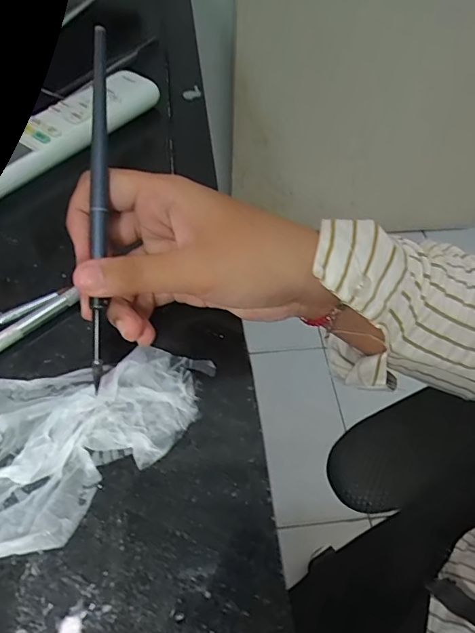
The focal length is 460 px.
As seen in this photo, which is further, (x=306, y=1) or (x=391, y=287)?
(x=306, y=1)

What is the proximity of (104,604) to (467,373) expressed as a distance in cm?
23.5

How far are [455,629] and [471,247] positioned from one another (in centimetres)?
145.0

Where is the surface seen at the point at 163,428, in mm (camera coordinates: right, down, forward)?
(-34, 52, 210)

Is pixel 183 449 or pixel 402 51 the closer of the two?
pixel 183 449

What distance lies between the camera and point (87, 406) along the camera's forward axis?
0.703 ft

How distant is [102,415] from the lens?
8.34 inches

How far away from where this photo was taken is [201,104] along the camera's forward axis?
0.410 metres

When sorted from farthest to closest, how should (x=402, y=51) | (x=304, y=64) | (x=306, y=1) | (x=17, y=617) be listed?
(x=304, y=64) > (x=306, y=1) > (x=402, y=51) > (x=17, y=617)

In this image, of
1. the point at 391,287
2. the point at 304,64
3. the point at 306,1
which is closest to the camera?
the point at 391,287

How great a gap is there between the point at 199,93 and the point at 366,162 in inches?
30.79

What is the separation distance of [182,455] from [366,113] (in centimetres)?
86.3

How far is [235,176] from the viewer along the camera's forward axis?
3.734 ft

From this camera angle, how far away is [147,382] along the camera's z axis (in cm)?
22.3

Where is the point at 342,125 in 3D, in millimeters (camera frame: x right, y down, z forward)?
(229, -417, 996)

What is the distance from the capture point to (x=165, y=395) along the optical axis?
8.66 inches

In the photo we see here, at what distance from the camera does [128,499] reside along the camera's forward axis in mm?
193

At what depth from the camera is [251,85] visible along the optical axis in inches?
37.67

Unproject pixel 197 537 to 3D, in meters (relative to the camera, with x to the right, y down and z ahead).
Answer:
(-0.016, 0.090, 0.185)

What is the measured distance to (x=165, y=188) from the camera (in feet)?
0.686

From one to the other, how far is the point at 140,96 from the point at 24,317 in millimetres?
236

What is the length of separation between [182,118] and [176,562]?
0.367 meters

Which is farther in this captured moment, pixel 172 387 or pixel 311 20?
pixel 311 20
